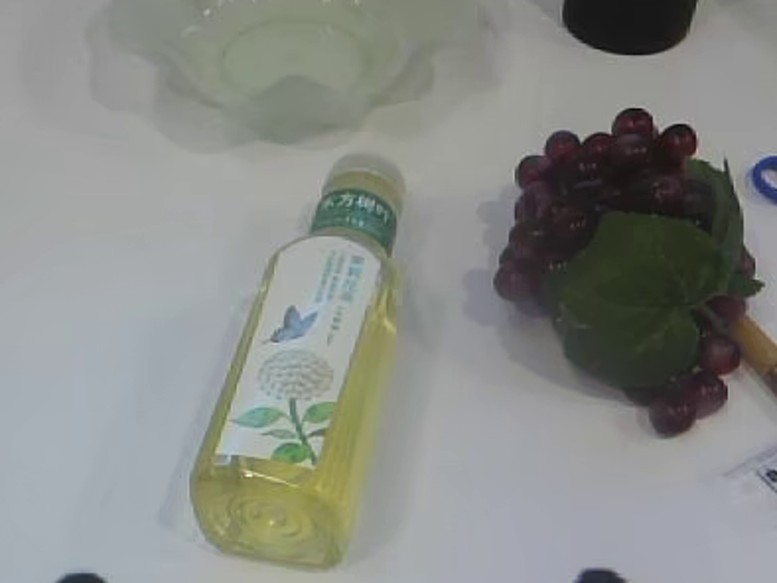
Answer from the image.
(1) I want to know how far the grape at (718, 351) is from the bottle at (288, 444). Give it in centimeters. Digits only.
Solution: 19.7
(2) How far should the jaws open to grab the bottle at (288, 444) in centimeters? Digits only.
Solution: 6.2
